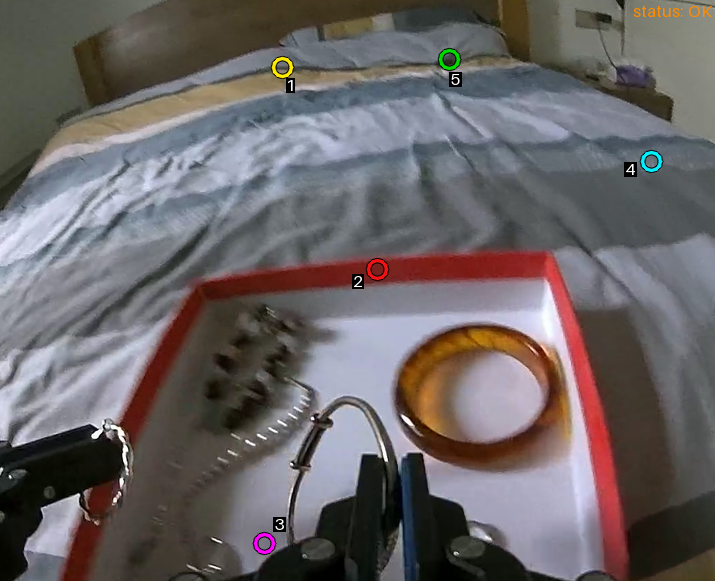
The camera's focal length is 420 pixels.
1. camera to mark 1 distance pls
Estimated at 1.199m.
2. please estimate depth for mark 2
It's roughly 0.226m from the lens.
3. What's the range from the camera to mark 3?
About 0.150m from the camera.
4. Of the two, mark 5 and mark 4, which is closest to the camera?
The nearer one is mark 4.
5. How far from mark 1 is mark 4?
They're about 1.144m apart.
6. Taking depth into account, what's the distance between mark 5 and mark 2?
~1.208m
